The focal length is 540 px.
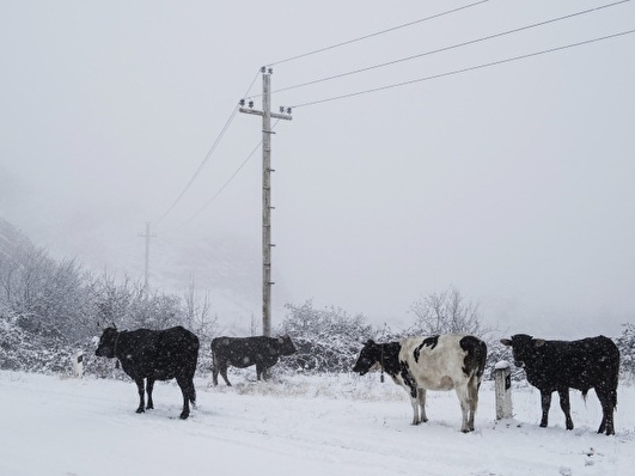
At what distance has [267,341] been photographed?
18.6 metres

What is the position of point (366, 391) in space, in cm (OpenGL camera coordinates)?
(134, -419, -1470)

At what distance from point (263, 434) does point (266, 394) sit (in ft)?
18.2

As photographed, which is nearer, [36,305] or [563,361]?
[563,361]

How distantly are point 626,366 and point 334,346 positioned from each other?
10928 mm

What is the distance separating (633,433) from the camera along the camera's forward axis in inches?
341

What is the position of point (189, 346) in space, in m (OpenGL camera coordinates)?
(-2.58, -2.18, -10.78)

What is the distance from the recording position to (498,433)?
8.61 metres

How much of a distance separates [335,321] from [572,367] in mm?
16877

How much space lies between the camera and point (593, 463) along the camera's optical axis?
6.73 metres

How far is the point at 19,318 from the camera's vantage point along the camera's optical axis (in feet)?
79.0

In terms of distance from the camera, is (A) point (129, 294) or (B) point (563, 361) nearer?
(B) point (563, 361)

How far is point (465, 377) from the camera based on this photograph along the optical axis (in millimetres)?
8918

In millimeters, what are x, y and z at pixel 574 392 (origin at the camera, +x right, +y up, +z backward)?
(6883, -4147, -14548)

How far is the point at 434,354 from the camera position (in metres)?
9.39

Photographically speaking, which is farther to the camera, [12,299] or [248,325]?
[248,325]

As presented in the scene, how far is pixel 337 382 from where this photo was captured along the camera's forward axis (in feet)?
58.6

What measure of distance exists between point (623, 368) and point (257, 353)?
12.8 metres

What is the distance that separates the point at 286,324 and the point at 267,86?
37.6 ft

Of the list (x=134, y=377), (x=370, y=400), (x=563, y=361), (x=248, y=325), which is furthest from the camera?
(x=248, y=325)

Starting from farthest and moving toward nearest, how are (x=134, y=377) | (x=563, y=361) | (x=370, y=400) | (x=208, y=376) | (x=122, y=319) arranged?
(x=122, y=319)
(x=208, y=376)
(x=370, y=400)
(x=134, y=377)
(x=563, y=361)

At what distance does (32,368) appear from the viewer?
2231cm

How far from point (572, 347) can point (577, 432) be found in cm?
135
